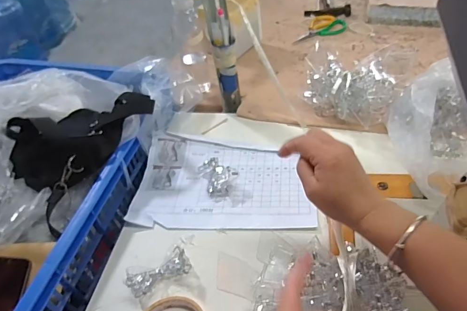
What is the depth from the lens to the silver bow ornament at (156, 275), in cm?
48.6
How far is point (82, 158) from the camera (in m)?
0.537
